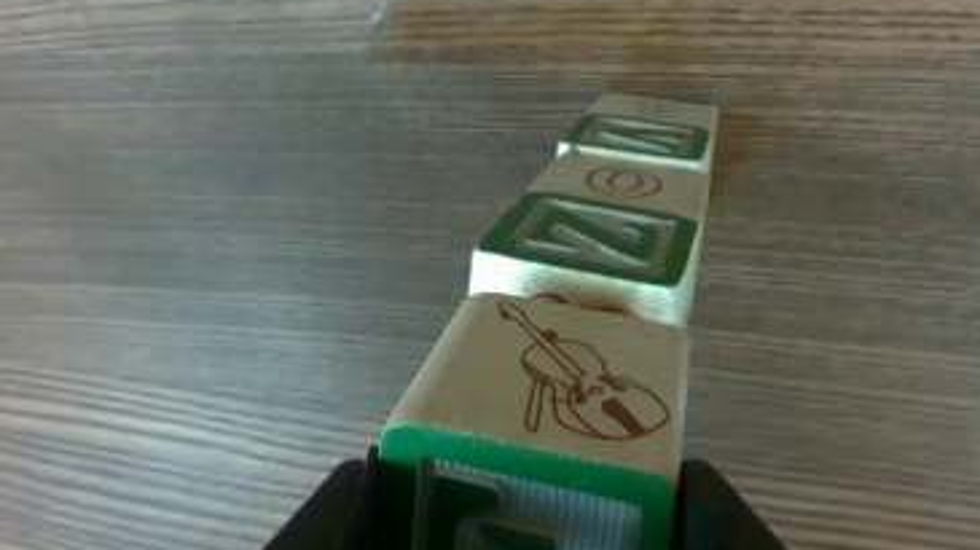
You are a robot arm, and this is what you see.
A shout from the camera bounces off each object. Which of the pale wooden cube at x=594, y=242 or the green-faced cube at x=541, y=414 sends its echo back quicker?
the green-faced cube
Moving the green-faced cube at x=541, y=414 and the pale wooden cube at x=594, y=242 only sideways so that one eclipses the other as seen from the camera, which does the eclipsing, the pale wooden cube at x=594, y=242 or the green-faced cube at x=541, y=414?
the green-faced cube
